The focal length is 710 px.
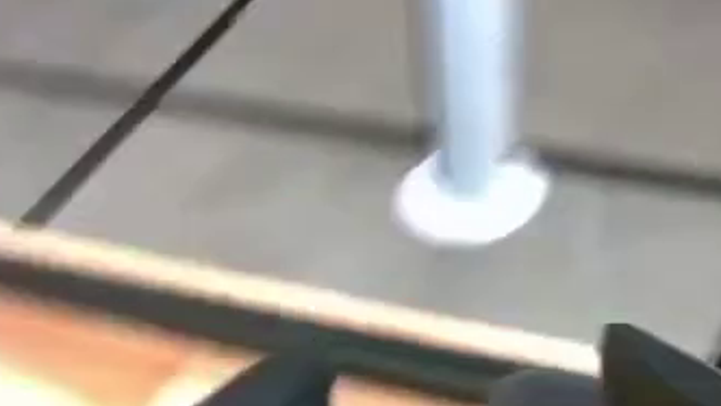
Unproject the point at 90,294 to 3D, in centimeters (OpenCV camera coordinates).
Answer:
(-13.2, 4.5, 35.6)

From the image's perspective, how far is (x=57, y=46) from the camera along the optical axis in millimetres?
2278

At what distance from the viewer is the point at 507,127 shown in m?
1.43

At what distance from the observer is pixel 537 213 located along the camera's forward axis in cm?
153.1

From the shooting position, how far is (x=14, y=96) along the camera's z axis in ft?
6.93

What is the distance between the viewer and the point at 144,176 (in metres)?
1.78

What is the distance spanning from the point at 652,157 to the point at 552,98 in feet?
1.03

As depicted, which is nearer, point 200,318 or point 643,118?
point 200,318

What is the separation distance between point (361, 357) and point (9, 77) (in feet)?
7.17

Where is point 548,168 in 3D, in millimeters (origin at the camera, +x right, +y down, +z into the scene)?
(439, -81, 1629)

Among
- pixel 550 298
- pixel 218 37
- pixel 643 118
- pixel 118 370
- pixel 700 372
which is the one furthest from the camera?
pixel 218 37

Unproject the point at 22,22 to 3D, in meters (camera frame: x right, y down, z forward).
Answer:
(-1.094, -0.584, 2.419)

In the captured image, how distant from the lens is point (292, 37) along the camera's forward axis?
2147mm

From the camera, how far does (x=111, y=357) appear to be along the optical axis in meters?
0.34

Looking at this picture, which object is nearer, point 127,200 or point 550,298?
point 550,298

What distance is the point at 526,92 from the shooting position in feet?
6.04

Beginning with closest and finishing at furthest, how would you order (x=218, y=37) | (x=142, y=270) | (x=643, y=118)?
1. (x=142, y=270)
2. (x=643, y=118)
3. (x=218, y=37)

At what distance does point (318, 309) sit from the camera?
32.8cm

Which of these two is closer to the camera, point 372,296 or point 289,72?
point 372,296

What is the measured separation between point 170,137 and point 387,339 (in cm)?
166.6

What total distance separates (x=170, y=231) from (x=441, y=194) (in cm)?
61.7

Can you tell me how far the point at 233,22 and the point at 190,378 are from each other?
2.06m

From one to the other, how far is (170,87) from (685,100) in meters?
1.38
